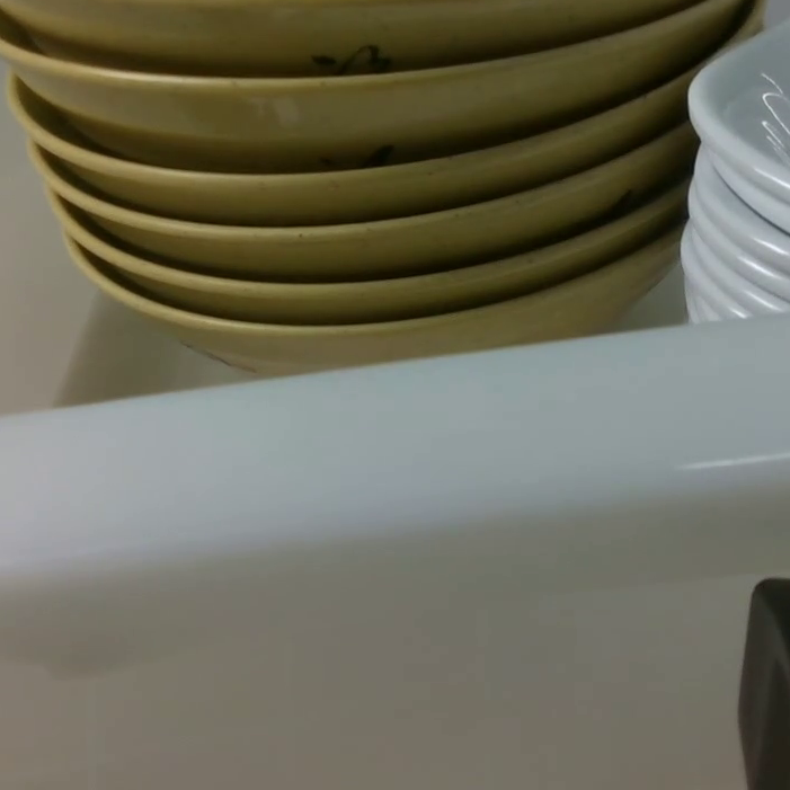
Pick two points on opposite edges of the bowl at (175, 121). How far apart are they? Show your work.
Real span ≈ 14.6 cm
Edge pixels: (29, 86), (674, 71)
Span in the image = √((674 - 29)² + (86 - 71)²) = 645 px
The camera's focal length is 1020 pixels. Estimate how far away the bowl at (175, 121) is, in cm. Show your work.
Depth = focal length × real span / span in the image = 1020 × 14.6 / 645 = 23.1 cm
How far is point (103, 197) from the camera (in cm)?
24.5
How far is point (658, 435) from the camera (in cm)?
11.6
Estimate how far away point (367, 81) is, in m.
0.204
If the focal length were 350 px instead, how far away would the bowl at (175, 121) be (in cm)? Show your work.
Depth = focal length × real span / span in the image = 350 × 14.6 / 645 = 7.9 cm
